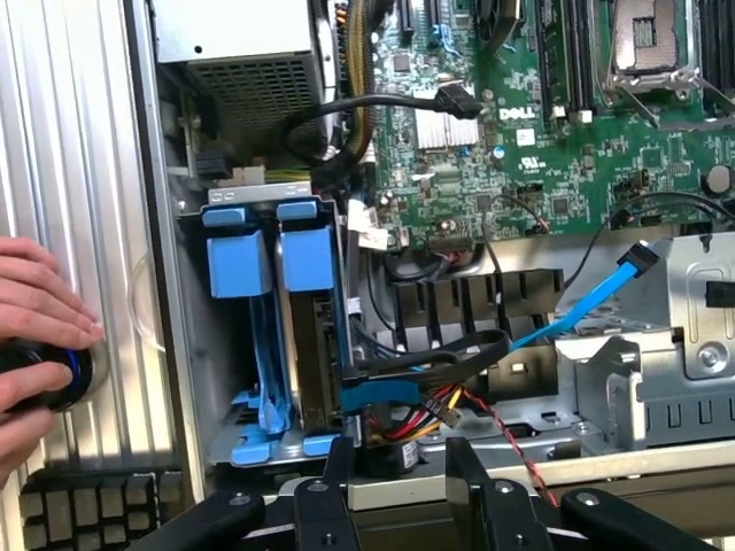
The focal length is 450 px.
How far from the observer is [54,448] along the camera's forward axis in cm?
35.6

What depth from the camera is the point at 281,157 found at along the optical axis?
1.063 ft

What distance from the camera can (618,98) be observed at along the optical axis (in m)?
0.336

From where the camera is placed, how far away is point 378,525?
188 millimetres

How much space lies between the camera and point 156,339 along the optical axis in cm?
35.6

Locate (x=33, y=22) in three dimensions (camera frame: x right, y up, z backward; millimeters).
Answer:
(-253, 197, -341)

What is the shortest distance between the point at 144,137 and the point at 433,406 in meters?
0.155

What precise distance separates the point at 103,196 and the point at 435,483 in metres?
0.322

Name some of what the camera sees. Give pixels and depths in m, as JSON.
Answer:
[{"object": "drive cage", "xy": [188, 346], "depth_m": 0.190}, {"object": "dark round knob", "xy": [78, 385], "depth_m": 0.326}, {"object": "disk", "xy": [307, 346], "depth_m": 0.204}, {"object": "motherboard", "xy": [541, 126], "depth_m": 0.335}]

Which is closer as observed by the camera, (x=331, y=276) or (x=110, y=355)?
(x=331, y=276)

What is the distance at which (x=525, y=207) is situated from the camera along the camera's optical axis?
323 millimetres

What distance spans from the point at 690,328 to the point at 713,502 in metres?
0.105

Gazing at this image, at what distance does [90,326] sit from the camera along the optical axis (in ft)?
1.088

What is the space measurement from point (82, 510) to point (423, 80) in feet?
1.314

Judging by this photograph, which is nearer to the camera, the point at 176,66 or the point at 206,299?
the point at 176,66

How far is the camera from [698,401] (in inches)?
10.45

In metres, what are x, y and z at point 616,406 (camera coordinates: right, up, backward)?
(0.123, -0.062, -0.220)
